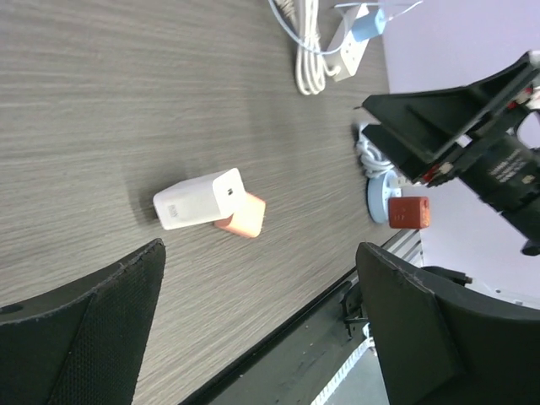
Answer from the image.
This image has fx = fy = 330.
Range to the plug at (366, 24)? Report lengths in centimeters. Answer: 51.1 centimeters
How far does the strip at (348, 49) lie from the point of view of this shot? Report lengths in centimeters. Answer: 51.5 centimeters
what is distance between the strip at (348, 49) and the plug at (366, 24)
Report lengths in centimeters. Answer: 4.7 centimeters
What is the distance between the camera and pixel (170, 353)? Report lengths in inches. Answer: 11.3 inches
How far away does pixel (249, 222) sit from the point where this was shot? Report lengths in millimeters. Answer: 332 millimeters
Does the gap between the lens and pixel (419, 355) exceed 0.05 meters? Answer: Yes
